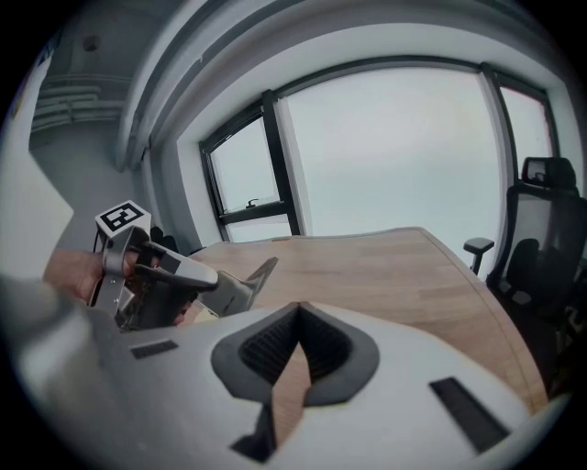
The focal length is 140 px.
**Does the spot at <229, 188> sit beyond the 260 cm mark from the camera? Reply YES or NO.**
NO

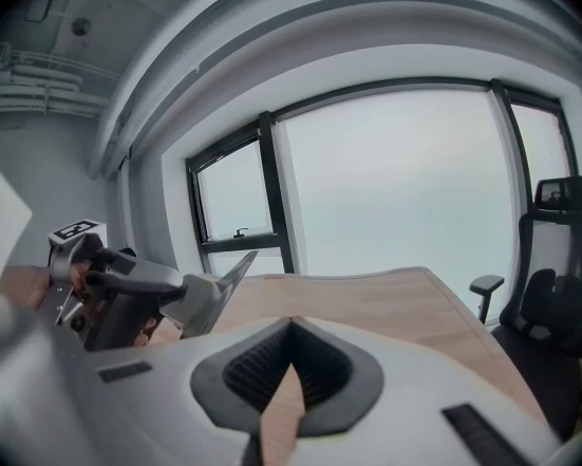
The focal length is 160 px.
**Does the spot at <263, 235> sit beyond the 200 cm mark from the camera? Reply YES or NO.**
NO

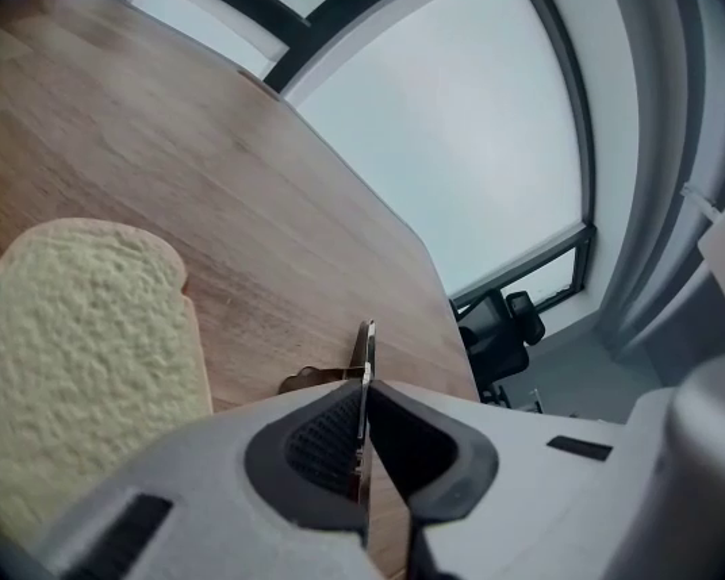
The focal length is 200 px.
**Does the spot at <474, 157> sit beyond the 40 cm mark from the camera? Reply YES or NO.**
YES

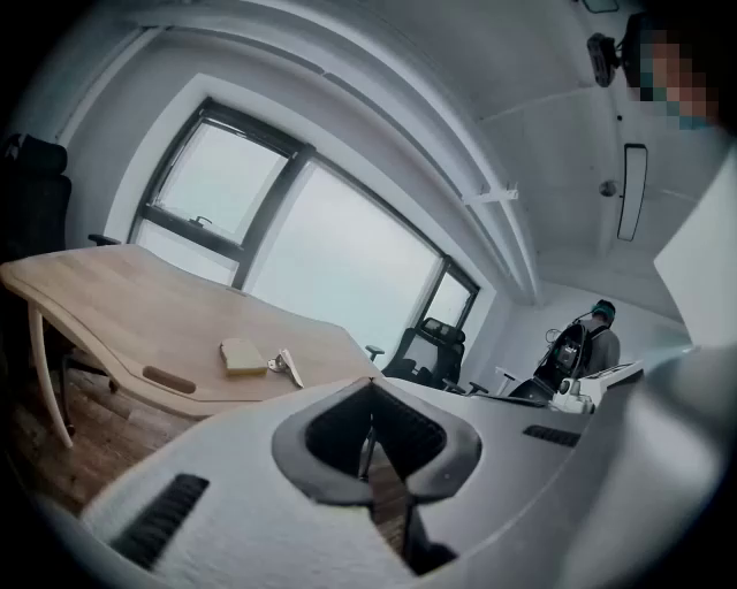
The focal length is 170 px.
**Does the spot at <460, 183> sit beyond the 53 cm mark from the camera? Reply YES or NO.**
YES

